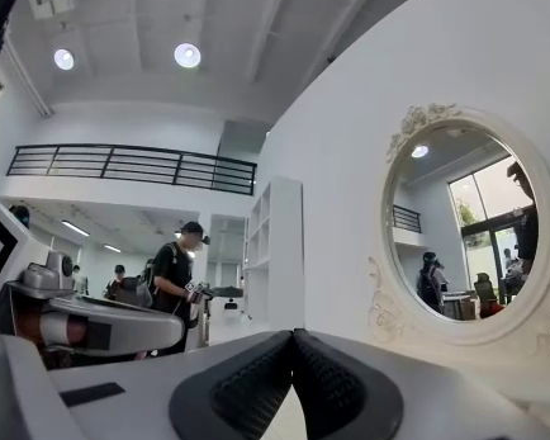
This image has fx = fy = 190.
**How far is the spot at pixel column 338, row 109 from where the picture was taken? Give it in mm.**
Maybe 1060mm.

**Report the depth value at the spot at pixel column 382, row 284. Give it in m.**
The depth is 0.561m.

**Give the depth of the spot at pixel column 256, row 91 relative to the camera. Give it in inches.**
169.6in, roughly.

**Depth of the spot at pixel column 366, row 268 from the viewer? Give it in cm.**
About 65.7cm from the camera.

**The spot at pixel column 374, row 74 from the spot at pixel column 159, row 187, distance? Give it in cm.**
Roughly 358.9cm in a straight line.

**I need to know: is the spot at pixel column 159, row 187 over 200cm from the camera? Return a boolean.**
True

